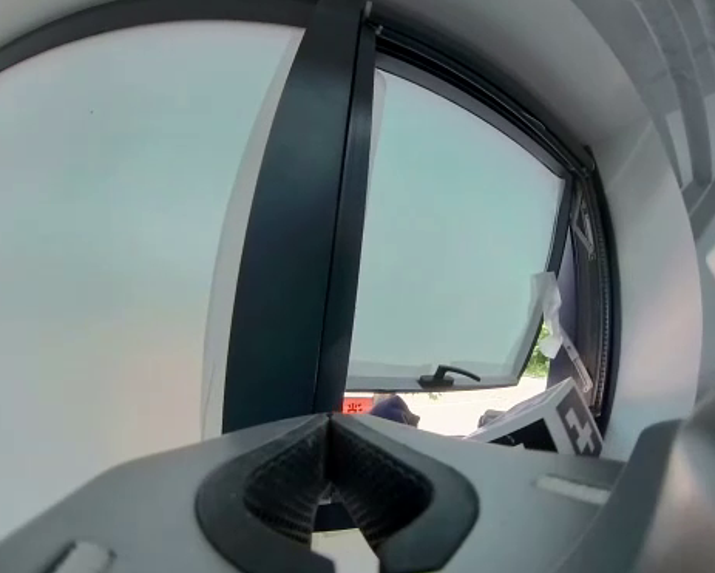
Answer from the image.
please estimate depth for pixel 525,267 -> 691 millimetres
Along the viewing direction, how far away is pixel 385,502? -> 66 millimetres
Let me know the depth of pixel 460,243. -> 593 millimetres
